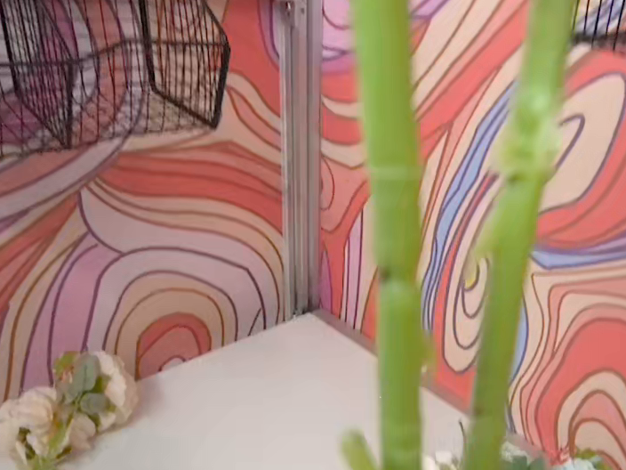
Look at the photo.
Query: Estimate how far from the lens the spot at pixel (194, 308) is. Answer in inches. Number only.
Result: 31
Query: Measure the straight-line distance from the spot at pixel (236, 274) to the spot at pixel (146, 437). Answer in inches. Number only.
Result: 10
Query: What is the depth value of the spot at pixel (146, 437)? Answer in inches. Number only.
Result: 24
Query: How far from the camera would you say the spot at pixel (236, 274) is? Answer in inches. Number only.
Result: 32
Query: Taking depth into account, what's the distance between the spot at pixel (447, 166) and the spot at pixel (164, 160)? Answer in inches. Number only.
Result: 12
